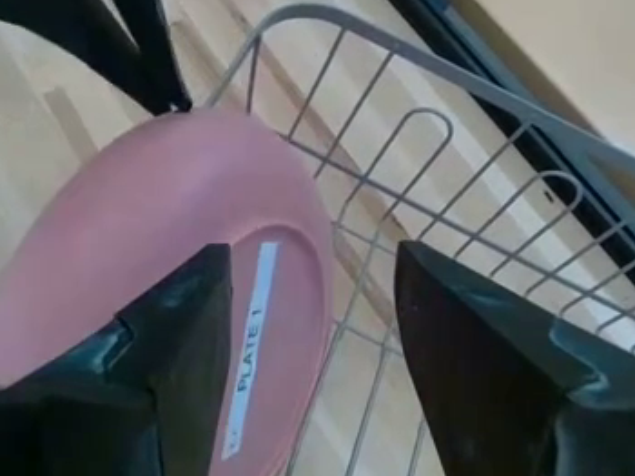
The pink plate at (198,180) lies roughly 9.2 cm from the fingertips.
